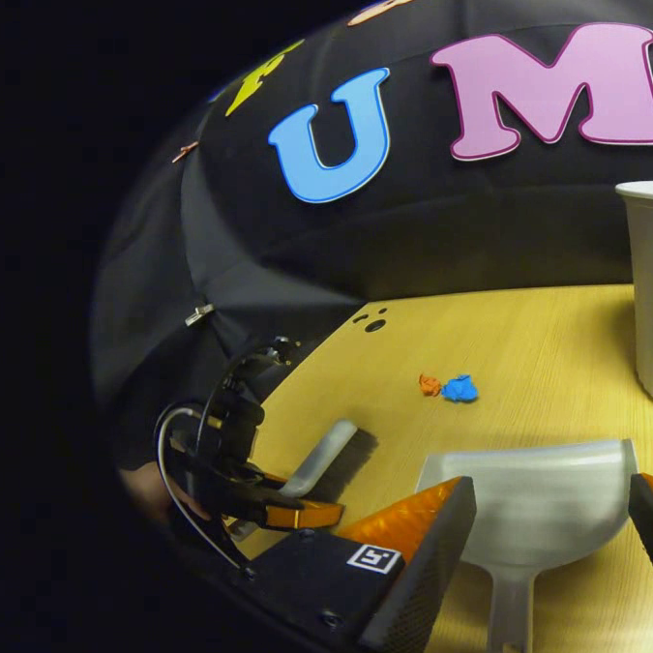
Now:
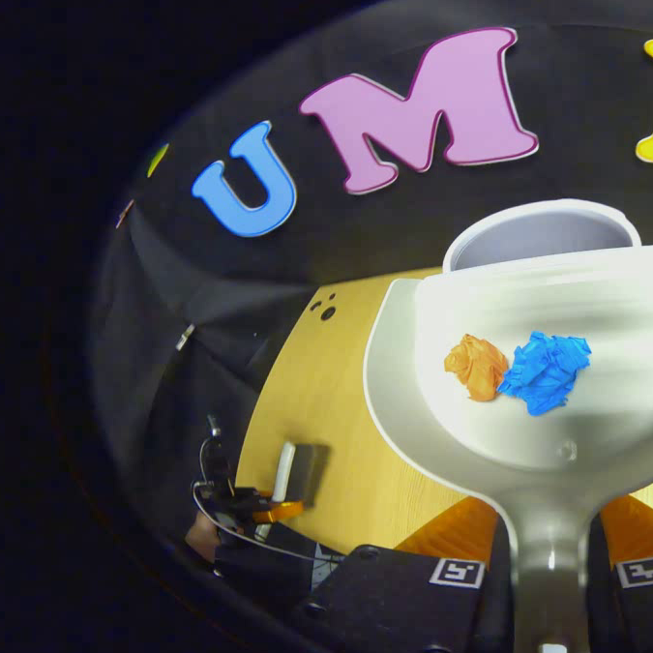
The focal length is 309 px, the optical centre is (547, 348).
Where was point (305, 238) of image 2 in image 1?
[380, 225]
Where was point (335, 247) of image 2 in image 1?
[411, 241]
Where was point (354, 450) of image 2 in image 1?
[393, 457]
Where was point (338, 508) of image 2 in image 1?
hidden
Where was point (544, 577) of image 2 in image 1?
on the gripper
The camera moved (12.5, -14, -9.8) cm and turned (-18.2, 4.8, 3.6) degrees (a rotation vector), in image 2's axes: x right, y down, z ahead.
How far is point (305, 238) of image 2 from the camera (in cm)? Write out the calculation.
Same point in image 1: (380, 225)
Lens distortion: too large to triangulate
Depth ≈ 48.9 cm
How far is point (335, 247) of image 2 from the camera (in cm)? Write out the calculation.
Same point in image 1: (411, 241)
Lens distortion: too large to triangulate
Depth ≈ 53.8 cm
